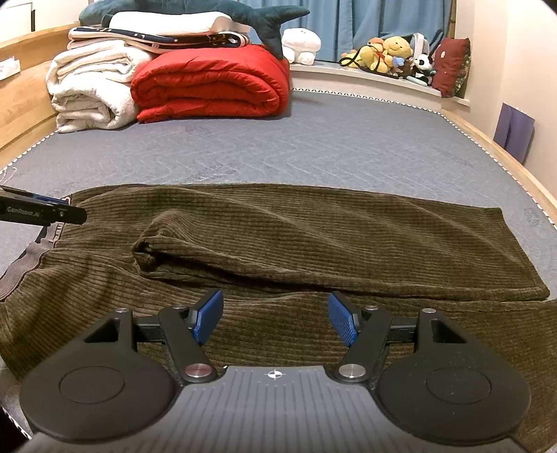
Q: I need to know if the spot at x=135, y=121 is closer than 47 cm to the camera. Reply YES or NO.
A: NO
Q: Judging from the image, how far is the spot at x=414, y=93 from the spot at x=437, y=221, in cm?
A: 115.4 cm
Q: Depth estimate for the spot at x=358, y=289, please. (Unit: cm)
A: 27.5 cm
